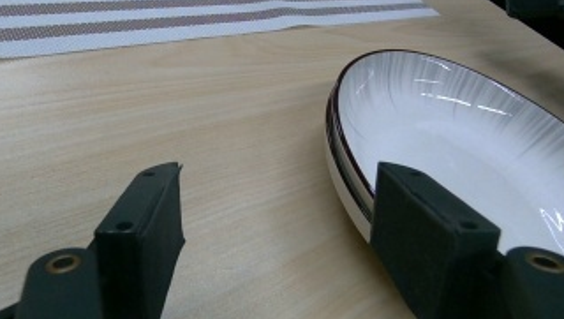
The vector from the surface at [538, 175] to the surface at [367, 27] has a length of 7.1 in.
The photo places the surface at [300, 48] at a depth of 11.1 in.
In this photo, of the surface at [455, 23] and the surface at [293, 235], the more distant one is the surface at [455, 23].
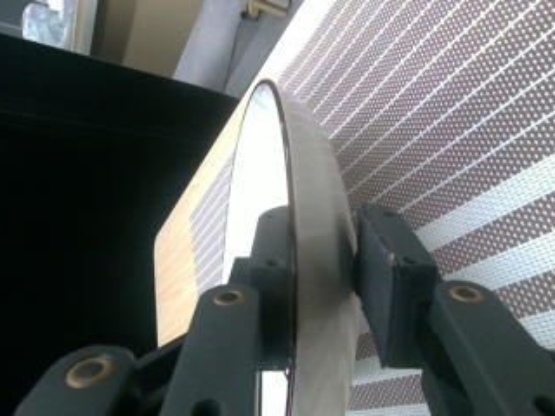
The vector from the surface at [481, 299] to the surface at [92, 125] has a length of 53.5 in.
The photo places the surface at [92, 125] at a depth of 48.7 in.
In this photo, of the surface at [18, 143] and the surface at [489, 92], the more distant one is the surface at [18, 143].
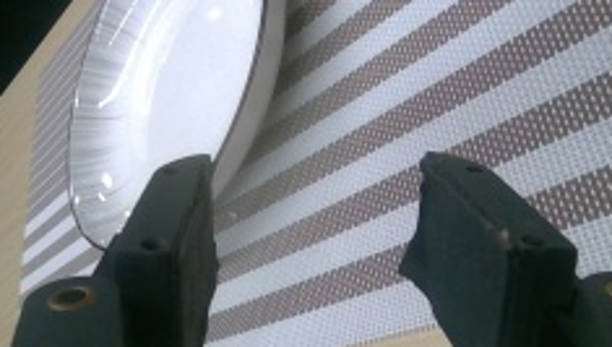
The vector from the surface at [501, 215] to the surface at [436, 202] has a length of 0.7 in.
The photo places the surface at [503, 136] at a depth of 6.5 in.
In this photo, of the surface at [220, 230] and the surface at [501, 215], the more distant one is the surface at [220, 230].
